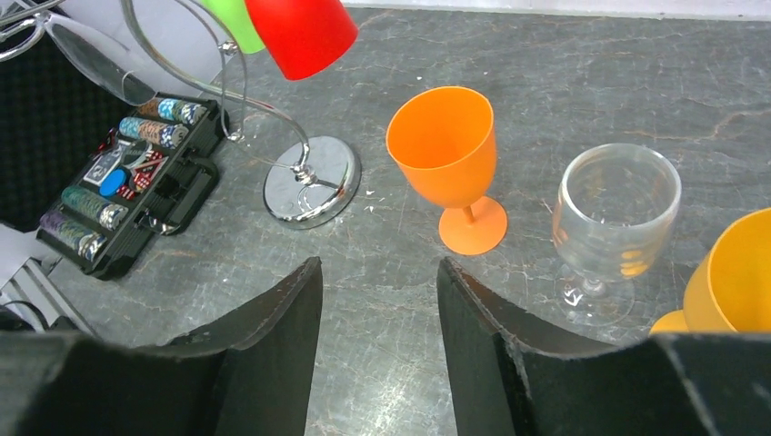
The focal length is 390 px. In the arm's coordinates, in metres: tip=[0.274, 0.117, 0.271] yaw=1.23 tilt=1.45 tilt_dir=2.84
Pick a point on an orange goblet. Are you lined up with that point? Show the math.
Orange goblet: at (440, 135)
Where the gripper would land if it went straight down: (479, 380)
Gap right in the image: about 0.008 m, ignoring height (the point only appears left of the landing spot because of the viewpoint)
Gap up in the image: about 0.184 m
Image right, in the arm's axes = (cos(yaw), sin(yaw)) = (cos(1.23), sin(1.23)) = (0.334, 0.942)
Image up, in the arm's axes = (-sin(yaw), cos(yaw)) = (-0.942, 0.334)
Move = gap right * image right + gap up * image up = 0.008 * (0.334, 0.942) + 0.184 * (-0.942, 0.334) = (-0.171, 0.069) m
Goal = tip + move = (0.274, 0.117) + (-0.171, 0.069) = (0.103, 0.186) m
Length of the move = sqrt((-0.171)^2 + 0.069^2) = 0.184 m
Lined up (within 0.02 m)? 0.184 >= 0.02, so no
